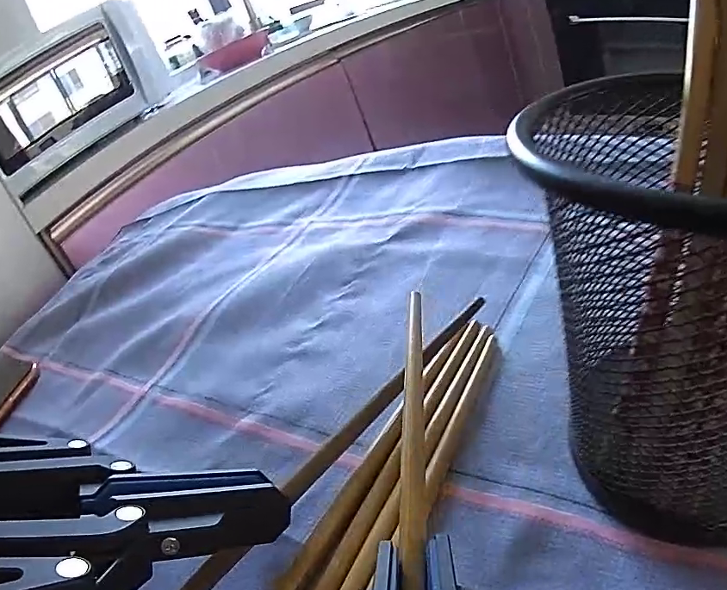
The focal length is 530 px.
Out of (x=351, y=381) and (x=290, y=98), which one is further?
(x=290, y=98)

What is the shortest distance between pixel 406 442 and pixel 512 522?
0.120 feet

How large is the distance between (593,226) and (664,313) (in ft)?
0.07

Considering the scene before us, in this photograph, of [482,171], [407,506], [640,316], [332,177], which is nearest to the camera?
[640,316]

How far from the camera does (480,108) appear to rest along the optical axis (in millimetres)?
1675

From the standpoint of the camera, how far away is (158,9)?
54.75 inches

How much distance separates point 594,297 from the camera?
3.75 inches

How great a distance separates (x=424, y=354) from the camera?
19.0 cm

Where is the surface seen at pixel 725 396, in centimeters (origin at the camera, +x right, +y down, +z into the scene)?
(6.9, 1.6, 8.2)

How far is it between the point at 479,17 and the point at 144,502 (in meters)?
1.92

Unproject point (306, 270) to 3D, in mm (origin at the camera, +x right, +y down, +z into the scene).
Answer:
(-30, -13, 283)

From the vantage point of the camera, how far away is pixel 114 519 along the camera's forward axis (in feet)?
0.35

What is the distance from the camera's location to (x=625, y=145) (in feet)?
0.39

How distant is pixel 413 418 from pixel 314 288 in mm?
131

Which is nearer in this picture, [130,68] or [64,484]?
[64,484]

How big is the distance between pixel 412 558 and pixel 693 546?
0.238ft

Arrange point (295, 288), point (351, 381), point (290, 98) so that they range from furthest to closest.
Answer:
1. point (290, 98)
2. point (295, 288)
3. point (351, 381)

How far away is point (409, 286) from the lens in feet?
0.78

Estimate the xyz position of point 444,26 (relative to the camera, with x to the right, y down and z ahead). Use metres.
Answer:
(0.218, -0.834, 1.451)

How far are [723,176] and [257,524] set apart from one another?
0.15 m

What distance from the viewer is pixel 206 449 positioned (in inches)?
7.78

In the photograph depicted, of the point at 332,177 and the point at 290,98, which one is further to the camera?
the point at 290,98

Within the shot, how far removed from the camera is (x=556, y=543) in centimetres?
11.9
